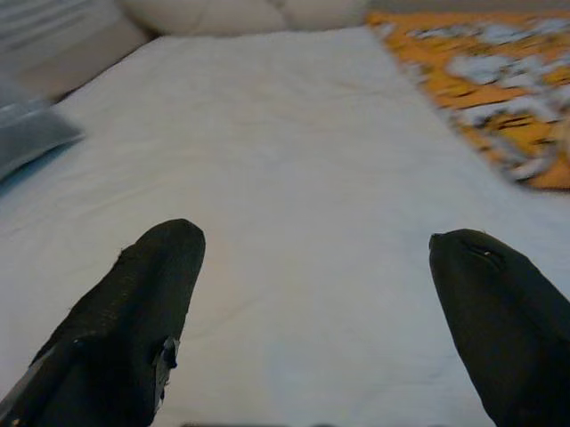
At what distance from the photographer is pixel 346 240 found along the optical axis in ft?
1.267

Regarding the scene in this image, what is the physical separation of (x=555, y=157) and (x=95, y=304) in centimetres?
50.5

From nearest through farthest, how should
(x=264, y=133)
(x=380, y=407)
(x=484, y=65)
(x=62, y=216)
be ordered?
(x=380, y=407) → (x=62, y=216) → (x=264, y=133) → (x=484, y=65)

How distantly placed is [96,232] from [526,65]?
830 mm

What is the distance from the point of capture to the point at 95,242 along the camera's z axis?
391mm

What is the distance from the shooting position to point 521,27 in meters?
0.966

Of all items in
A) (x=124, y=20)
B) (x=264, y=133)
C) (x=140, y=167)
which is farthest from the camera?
(x=124, y=20)

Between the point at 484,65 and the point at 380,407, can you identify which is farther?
the point at 484,65

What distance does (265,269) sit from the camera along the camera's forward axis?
14.14 inches

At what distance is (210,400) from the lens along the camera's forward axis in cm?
28.0

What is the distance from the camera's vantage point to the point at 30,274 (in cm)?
35.8

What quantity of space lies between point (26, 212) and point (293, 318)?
35.3 centimetres

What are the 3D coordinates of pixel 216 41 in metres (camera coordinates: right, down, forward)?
(-0.203, -0.485, 1.007)

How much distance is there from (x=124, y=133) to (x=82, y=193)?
6.76 inches

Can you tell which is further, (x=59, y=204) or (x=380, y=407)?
(x=59, y=204)

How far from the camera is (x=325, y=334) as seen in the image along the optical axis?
308mm

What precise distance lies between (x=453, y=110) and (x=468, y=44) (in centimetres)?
40.8

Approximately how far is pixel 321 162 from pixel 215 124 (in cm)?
21.8

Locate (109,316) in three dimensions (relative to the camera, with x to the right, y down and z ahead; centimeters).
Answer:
(-3.0, 1.7, 6.0)

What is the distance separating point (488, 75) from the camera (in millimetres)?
695

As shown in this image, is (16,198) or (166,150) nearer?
(16,198)

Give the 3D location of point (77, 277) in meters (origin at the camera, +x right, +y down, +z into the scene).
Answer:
(-0.209, 0.061, 0.355)

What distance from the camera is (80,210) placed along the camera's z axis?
0.435 meters
